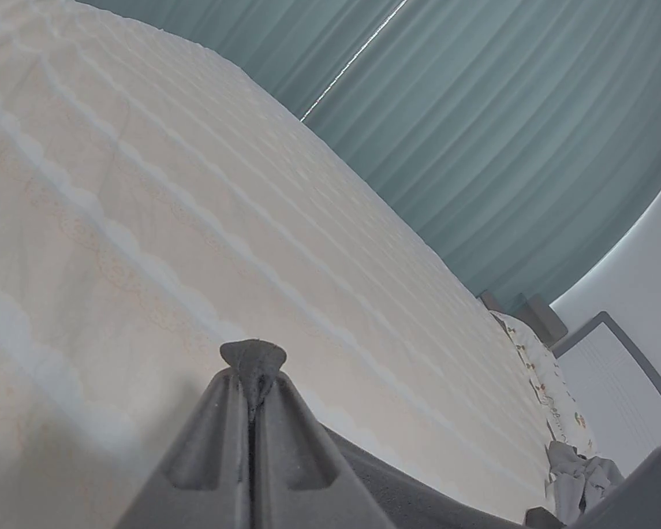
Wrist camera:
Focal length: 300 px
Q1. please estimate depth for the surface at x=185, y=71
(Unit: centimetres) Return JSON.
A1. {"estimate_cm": 41.5}

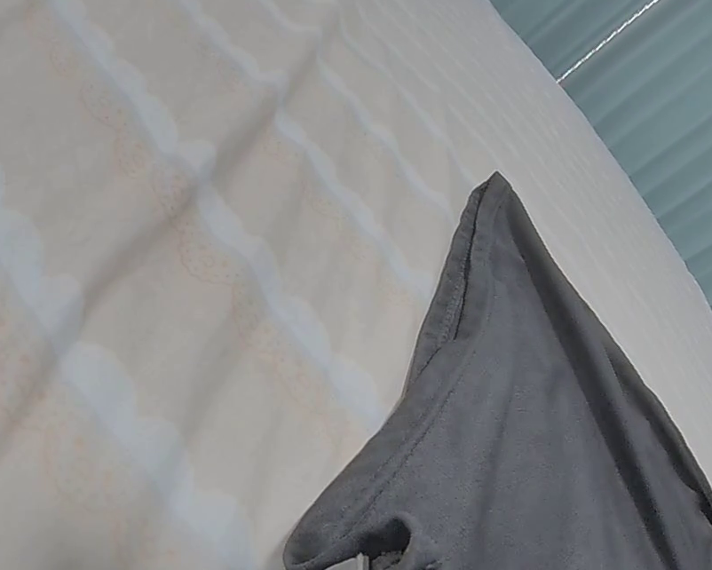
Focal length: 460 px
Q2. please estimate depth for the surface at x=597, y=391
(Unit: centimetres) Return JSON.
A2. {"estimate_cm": 27.5}

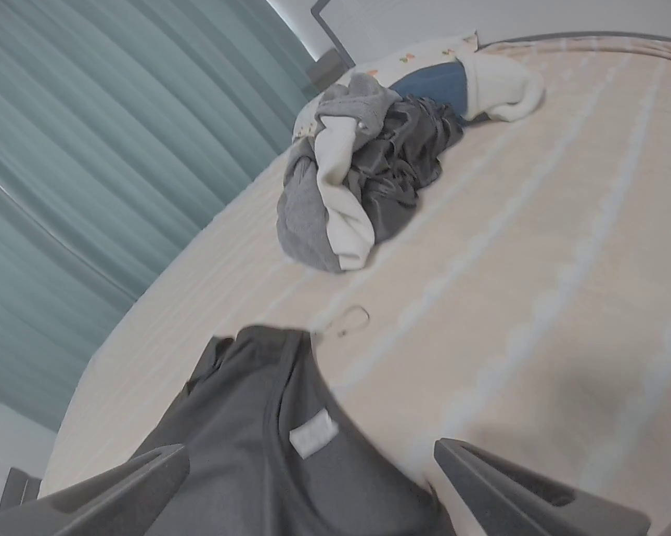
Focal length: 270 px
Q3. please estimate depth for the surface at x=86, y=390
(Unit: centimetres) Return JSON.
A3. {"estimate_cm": 70.2}

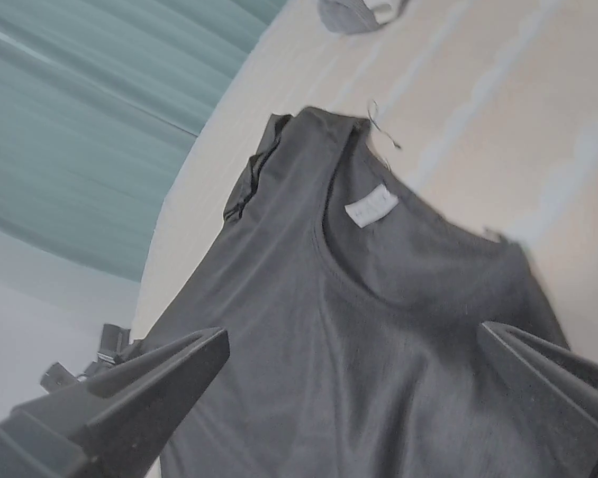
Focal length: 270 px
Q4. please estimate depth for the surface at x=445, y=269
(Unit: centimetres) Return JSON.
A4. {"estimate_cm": 12.7}

